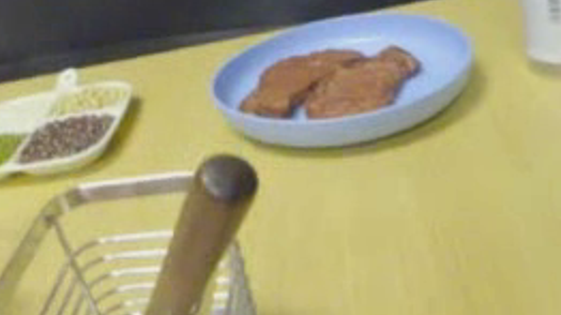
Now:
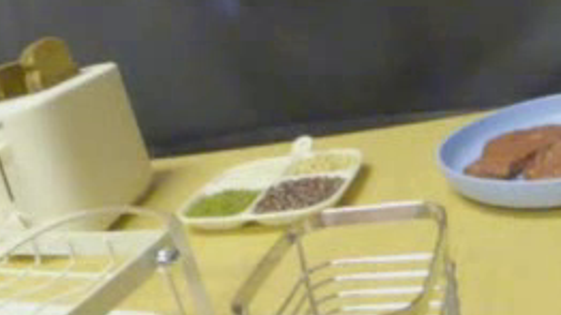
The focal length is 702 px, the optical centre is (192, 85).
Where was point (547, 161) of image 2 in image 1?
[329, 93]
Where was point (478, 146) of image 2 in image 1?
[254, 76]
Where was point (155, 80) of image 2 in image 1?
out of view
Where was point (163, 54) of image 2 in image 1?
out of view
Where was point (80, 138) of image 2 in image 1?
out of view
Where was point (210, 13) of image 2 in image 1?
out of view
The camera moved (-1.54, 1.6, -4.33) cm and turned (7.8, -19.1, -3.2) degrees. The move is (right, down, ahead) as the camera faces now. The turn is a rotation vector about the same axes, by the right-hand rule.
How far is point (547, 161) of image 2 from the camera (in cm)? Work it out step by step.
In image 1: (329, 93)
Lens distortion: too large to triangulate
Depth by eye ≈ 48.3 cm
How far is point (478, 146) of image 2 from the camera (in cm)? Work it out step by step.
In image 1: (254, 76)
Lens distortion: too large to triangulate
Depth by eye ≈ 57.2 cm
